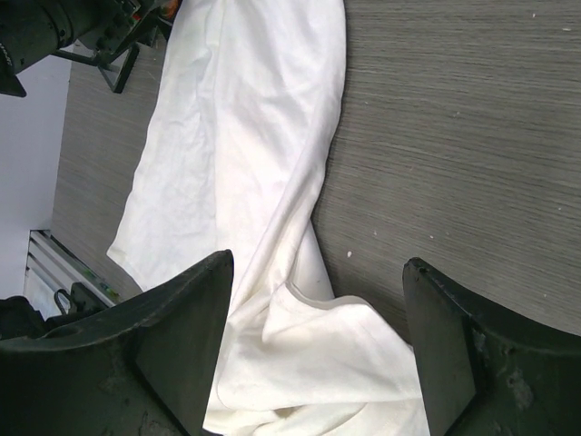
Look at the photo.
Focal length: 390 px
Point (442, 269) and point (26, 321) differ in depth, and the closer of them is point (442, 269).
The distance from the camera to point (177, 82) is 18.1 inches.
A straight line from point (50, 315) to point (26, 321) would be 9.6 inches long.
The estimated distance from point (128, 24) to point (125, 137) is 7.1 inches.
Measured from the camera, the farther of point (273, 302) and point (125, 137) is point (125, 137).
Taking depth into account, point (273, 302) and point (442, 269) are 4.9 inches apart.
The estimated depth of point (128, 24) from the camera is 15.7 inches.
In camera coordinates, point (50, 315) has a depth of 28.1 inches.
